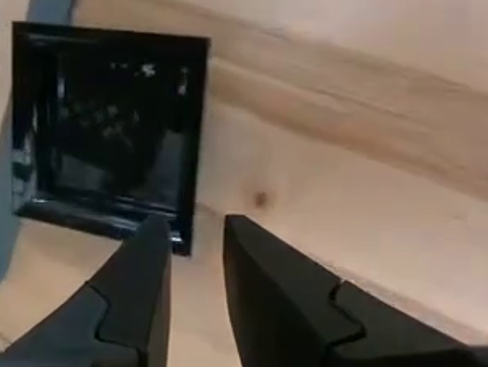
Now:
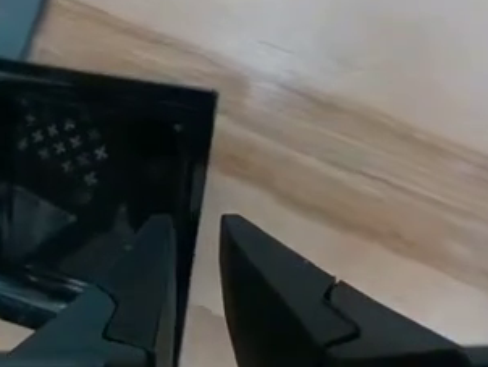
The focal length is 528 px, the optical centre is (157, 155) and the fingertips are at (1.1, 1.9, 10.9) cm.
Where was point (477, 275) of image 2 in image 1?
[418, 166]
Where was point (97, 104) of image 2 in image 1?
[121, 54]
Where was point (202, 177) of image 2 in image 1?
[201, 105]
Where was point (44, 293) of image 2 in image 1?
[92, 209]
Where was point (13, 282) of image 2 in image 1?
[67, 201]
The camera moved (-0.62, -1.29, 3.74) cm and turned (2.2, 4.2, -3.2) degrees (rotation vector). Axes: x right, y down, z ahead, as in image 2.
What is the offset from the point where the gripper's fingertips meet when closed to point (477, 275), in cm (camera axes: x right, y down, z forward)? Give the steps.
Same point in image 1: (418, 166)
Lens distortion: small
Corrected for the turn = (418, 166) rotated by (-2.2, -4.2, 3.2) degrees = (370, 199)
Shift in x = 370 - 477 = -107 px
Pixels from centre = 370 - 157 = 213 px
Depth = (focal length * move right - pixels from centre * move ahead) / shift = (528 * (-0.62) - 213 * 3.74) / (-107) = (-327.36 - 796.62) / (-107) = -1123.98 / (-107) = 10.5 cm
Right of the camera = (x - centre x) * depth / focal length = (477 - 157) * 10.5 / 528 = 6.4 cm
Down from the camera = (y - centre y) * depth / focal length = (275 - 155) * 10.5 / 528 = 2.4 cm
Offset = (right, down, depth) - fingertips = (6.4, 2.4, 10.5) - (1.1, 1.9, 10.9) = (5.3, 0.5, -0.4) cm
Would closing now pinch that exact spot? no
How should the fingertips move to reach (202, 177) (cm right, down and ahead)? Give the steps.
Same point in image 1: (201, 105)
Lens distortion: small
Corrected for the turn = (201, 105) rotated by (-2.2, -4.2, 3.2) degrees = (164, 127)
Shift in y = 127 - 177 = -50 px
Pixels from centre = 127 - 155 = -28 px
Depth = (focal length * move down - pixels from centre * move ahead) / shift = (528 * (-1.29) - (-28) * 3.74) / (-50) = (-681.12 - (-104.72)) / (-50) = -576.4 / (-50) = 11.5 cm
Right of the camera = (x - centre x) * depth / focal length = (202 - 157) * 11.5 / 528 = 1.0 cm
Down from the camera = (y - centre y) * depth / focal length = (177 - 155) * 11.5 / 528 = 0.5 cm
Offset = (right, down, depth) - fingertips = (1.0, 0.5, 11.5) - (1.1, 1.9, 10.9) = (-0.1, -1.4, 0.6) cm
Would closing now pinch that exact spot? maybe
